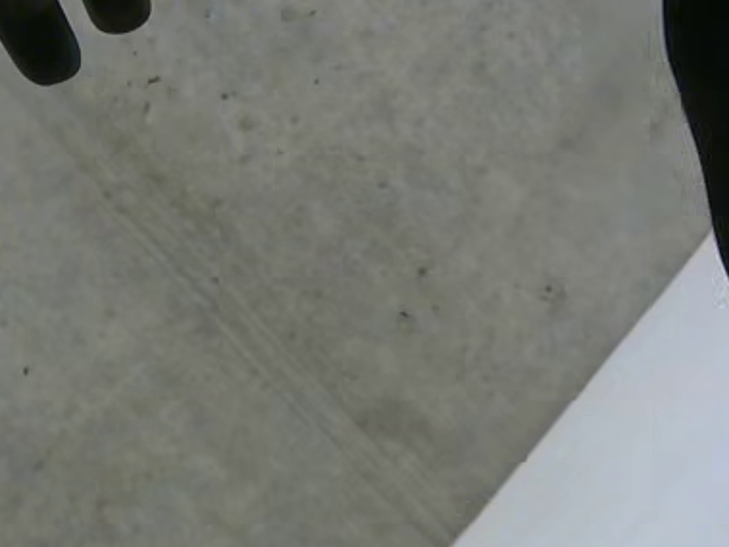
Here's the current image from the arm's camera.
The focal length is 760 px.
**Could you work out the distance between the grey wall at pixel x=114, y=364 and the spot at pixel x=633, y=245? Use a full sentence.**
The straight-line distance between the grey wall at pixel x=114, y=364 and the spot at pixel x=633, y=245 is 459 millimetres.

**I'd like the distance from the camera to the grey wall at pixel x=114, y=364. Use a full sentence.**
The z-distance from the camera to the grey wall at pixel x=114, y=364 is 544 millimetres.

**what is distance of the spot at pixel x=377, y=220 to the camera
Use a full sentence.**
From the viewpoint of this photo, the spot at pixel x=377, y=220 is 622 millimetres away.

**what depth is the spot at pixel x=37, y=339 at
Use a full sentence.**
Along the camera's viewing axis, the spot at pixel x=37, y=339 is 531 millimetres out.

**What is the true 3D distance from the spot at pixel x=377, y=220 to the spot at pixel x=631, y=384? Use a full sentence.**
The spot at pixel x=377, y=220 and the spot at pixel x=631, y=384 are 235 millimetres apart.

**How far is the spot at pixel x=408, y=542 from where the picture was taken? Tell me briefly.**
The depth of the spot at pixel x=408, y=542 is 586 millimetres.

